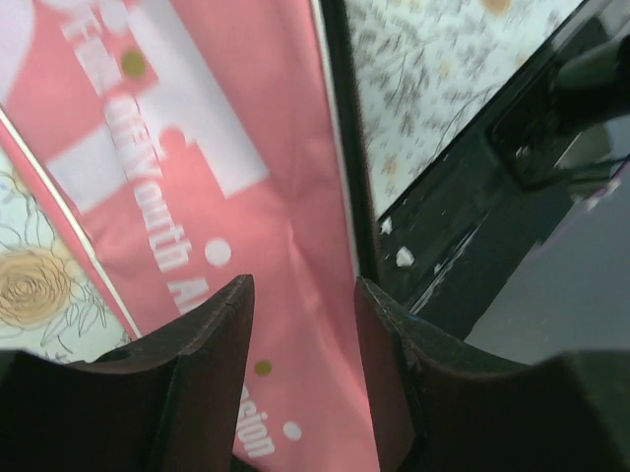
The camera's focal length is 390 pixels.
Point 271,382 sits 221 millimeters from the camera.
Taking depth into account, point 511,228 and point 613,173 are 158 millimeters apart.
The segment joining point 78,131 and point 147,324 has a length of 108 millimeters.
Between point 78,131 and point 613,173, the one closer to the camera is point 78,131.
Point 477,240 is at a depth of 313 millimeters.
